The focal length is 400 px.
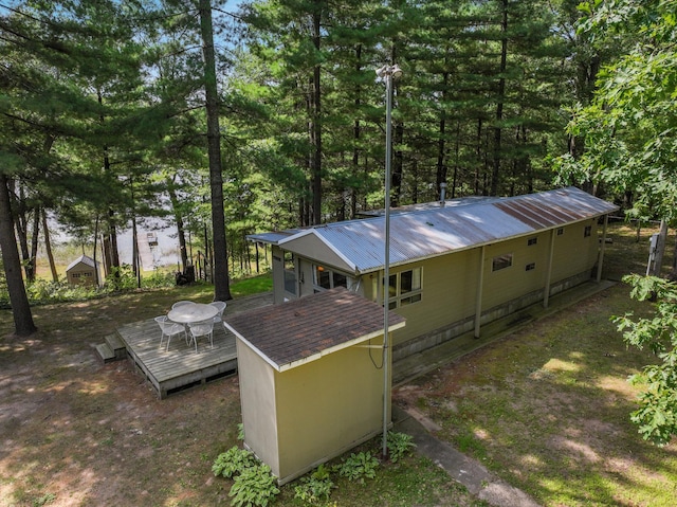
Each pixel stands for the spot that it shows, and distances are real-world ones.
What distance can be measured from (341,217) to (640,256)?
13008 mm

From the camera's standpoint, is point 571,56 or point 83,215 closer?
point 83,215

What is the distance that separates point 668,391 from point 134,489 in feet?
20.5

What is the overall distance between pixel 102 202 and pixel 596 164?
1000 cm

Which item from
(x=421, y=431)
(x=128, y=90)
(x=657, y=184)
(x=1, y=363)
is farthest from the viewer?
(x=128, y=90)

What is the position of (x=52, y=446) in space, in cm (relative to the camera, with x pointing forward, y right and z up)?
(611, -433, -292)

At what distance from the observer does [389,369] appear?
19.6 ft

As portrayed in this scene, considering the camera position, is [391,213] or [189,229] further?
[189,229]

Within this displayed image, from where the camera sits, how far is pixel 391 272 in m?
7.96

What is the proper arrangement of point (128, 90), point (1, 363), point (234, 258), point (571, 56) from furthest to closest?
point (234, 258) > point (571, 56) > point (128, 90) > point (1, 363)

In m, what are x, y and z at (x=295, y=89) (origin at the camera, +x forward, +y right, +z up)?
(13.10, -1.39, 5.33)

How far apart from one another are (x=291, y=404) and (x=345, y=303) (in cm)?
180

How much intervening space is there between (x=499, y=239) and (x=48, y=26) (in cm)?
1079

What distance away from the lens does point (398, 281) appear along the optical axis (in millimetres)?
8164

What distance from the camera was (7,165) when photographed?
745 cm

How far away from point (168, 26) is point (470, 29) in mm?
11963

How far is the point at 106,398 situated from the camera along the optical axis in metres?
7.31

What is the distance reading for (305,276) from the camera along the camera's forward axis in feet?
29.4

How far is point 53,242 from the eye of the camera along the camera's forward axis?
23281 mm

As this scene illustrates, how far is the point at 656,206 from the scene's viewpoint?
5.04 meters

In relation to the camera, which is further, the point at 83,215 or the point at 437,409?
the point at 83,215

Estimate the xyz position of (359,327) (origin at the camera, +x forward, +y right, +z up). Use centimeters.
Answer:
(562, 29, -103)

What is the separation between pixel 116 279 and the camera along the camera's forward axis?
16.7 meters
